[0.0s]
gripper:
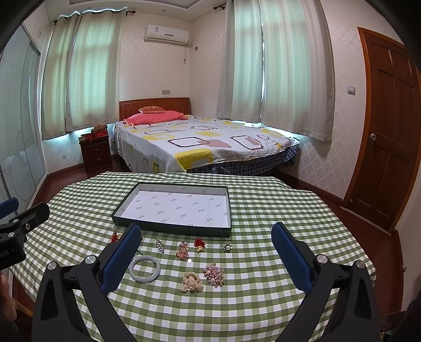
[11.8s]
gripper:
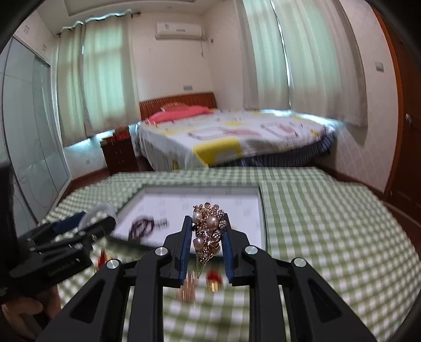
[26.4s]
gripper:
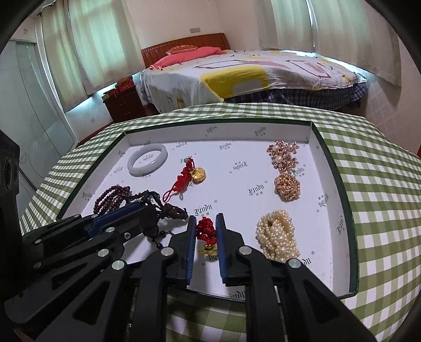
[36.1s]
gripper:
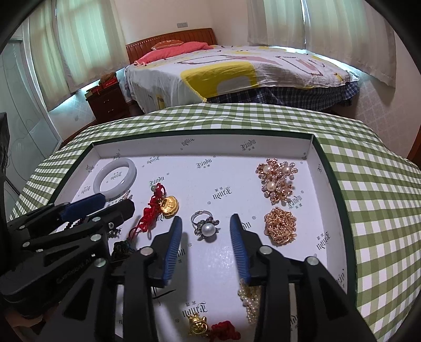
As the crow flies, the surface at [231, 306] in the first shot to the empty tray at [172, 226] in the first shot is 23.4 centimeters.
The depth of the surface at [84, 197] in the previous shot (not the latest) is 20.3 centimeters.
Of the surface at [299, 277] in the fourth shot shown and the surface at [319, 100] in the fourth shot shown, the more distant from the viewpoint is the surface at [319, 100] in the fourth shot shown.
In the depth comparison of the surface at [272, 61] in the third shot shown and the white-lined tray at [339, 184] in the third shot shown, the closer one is the white-lined tray at [339, 184] in the third shot shown.
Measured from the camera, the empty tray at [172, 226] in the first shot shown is 38.4 centimeters away.
